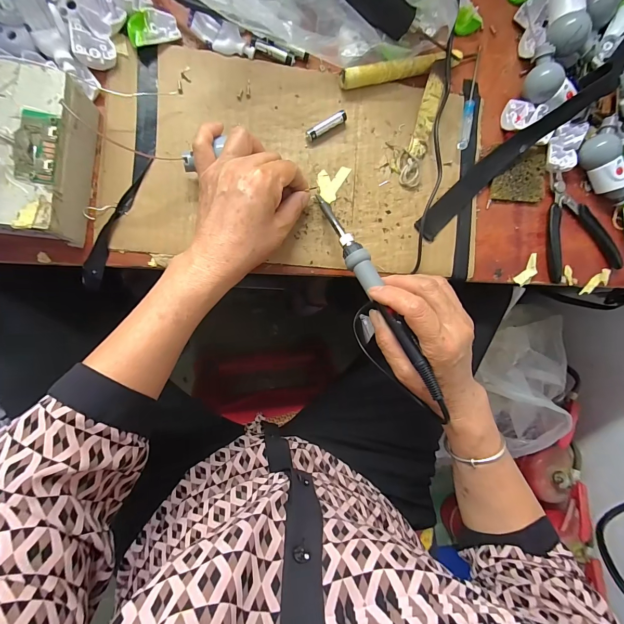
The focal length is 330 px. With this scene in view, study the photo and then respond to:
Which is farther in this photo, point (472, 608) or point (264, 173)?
point (264, 173)

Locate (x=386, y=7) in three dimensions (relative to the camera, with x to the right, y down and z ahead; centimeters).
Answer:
(7.0, -28.4, 30.7)

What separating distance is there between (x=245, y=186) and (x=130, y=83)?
0.17m

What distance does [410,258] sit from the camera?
33.6 cm

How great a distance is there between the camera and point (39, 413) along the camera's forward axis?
0.22 meters

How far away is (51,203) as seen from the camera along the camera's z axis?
0.812ft

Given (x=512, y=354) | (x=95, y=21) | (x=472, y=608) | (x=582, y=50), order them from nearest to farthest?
1. (x=472, y=608)
2. (x=95, y=21)
3. (x=582, y=50)
4. (x=512, y=354)

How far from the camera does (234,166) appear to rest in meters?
0.25

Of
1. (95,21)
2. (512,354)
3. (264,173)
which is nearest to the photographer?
(264,173)

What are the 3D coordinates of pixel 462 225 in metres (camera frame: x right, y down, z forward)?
(0.157, -0.091, 0.345)

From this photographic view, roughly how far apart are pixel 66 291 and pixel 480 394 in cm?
38.8

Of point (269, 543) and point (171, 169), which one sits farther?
point (171, 169)

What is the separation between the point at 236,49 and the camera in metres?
0.31

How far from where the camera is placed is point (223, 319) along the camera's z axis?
102.8 cm

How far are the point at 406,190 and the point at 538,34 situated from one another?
226 mm

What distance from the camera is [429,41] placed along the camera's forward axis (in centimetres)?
32.7

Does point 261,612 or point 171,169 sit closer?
point 261,612

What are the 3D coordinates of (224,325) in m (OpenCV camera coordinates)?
(-0.273, 0.042, 1.030)

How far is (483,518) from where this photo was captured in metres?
0.32

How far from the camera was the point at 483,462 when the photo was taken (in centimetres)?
30.3

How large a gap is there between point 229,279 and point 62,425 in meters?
0.15

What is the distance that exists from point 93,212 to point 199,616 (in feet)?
1.01

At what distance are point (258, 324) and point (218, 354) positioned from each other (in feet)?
0.51
